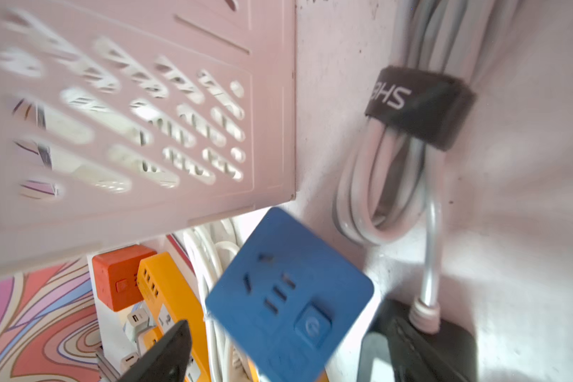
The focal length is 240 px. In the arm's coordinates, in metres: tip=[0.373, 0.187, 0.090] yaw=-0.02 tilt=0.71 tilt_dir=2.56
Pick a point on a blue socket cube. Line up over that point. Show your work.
Blue socket cube: at (288, 297)
Spot straight below the gripper: (329, 298)
Error right in the image ≈ -0.019 m
Error up in the image ≈ -0.001 m
Image right, in the arm's axes = (cos(yaw), sin(yaw)) = (cos(-0.02), sin(-0.02)) = (1.000, -0.020)
Image up, in the arm's axes = (-sin(yaw), cos(yaw)) = (0.020, 1.000)
Move = error right * image right + error up * image up = -0.019 * (1.000, -0.020) + (-0.001) * (0.020, 1.000) = (-0.019, -0.001) m
Target = tip + move = (0.373, 0.187) + (-0.019, -0.001) = (0.354, 0.186) m
Distance to move = sqrt((-0.019)^2 + (-0.001)^2) = 0.019 m
Lined up before moving (within 0.02 m)? 0.019 < 0.02, so yes
